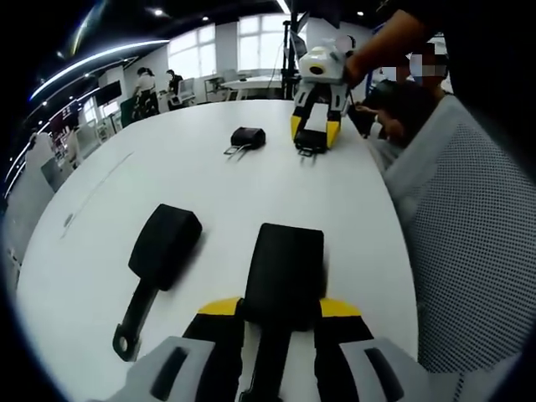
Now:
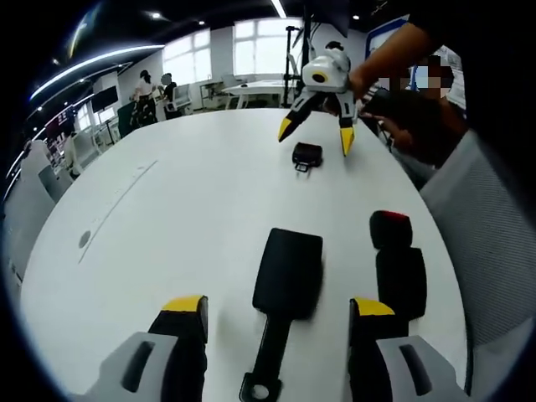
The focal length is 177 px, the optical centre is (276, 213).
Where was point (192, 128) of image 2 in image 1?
[172, 119]
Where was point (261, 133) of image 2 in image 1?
[224, 119]
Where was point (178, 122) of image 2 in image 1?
[165, 114]
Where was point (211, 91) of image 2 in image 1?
[215, 86]
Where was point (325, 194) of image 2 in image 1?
[247, 167]
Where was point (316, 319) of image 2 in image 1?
[177, 282]
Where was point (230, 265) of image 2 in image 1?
[139, 225]
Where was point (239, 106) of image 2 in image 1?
[238, 100]
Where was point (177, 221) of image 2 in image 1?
[123, 193]
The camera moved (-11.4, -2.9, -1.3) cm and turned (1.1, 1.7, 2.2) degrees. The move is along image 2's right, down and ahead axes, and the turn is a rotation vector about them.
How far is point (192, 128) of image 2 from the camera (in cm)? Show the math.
In image 1: (172, 119)
Lens distortion: too large to triangulate
Estimated depth ≈ 48.6 cm
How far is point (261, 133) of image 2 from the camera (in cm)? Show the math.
In image 1: (224, 119)
Lens distortion: too large to triangulate
Estimated depth ≈ 40.3 cm
